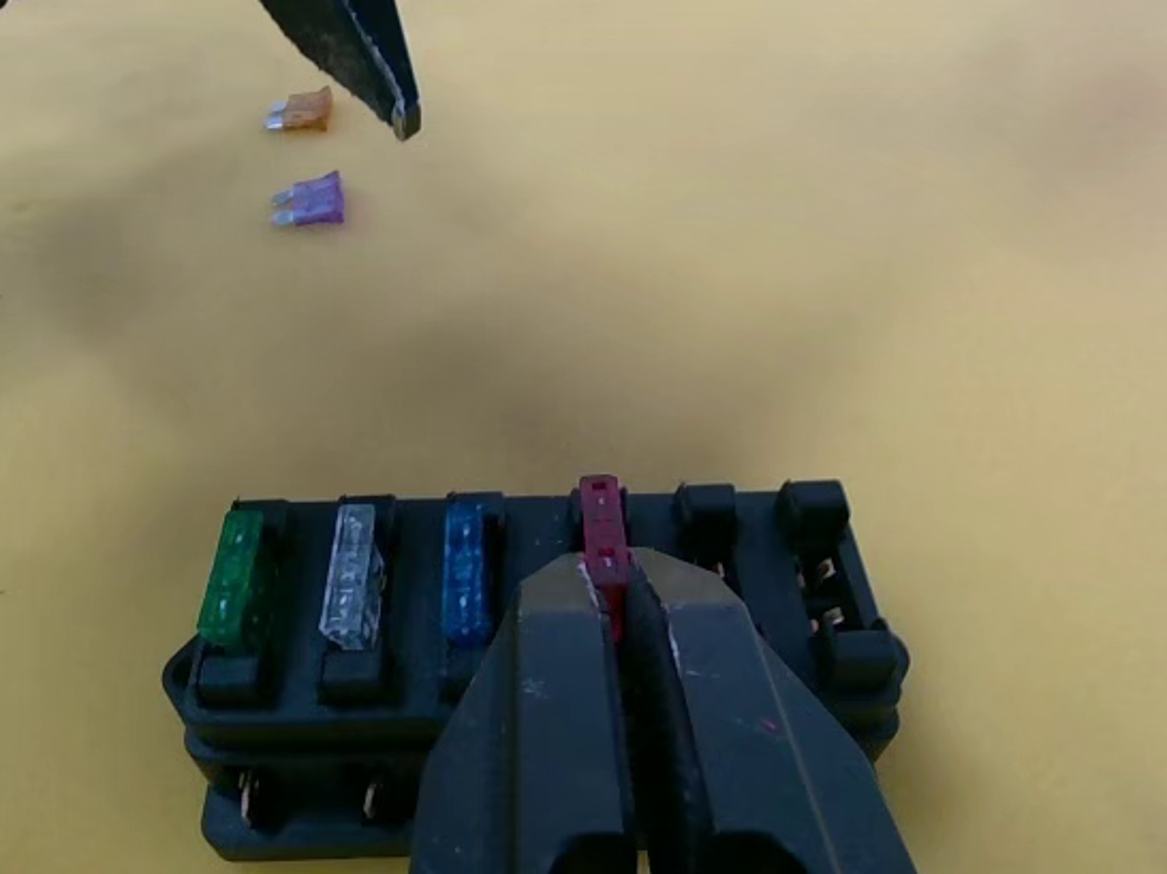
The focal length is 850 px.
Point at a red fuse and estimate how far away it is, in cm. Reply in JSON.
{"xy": [601, 494], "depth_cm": 11.8}
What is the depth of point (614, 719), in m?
0.065
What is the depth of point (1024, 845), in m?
0.126
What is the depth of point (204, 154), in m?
0.245
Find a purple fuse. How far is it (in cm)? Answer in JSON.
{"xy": [310, 201], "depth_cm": 22.9}
